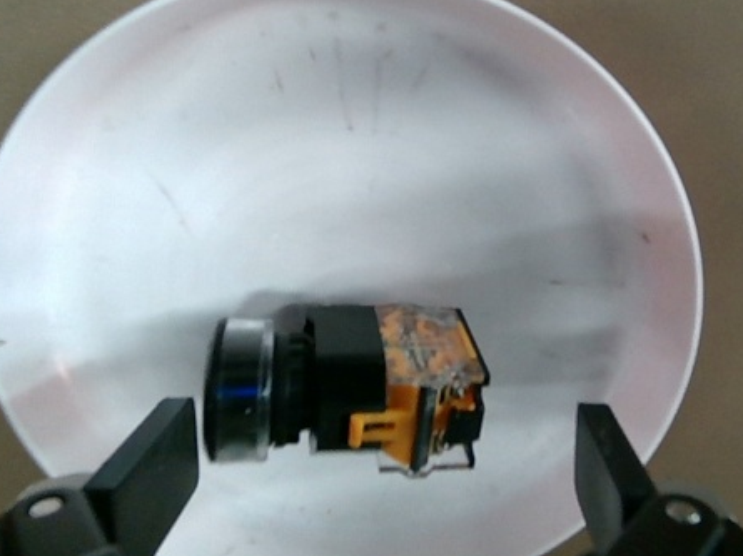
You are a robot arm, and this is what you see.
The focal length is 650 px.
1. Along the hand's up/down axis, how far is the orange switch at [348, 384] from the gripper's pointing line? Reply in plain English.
The gripper's vertical error to the orange switch at [348, 384], expressed in its own frame, is 0.013 m up.
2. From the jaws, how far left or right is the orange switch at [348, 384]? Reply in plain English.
The lateral move that lines the hand up with the orange switch at [348, 384] is 0.010 m to the left.
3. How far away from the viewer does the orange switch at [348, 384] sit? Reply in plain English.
The distance between the lens and the orange switch at [348, 384] is 0.152 m.
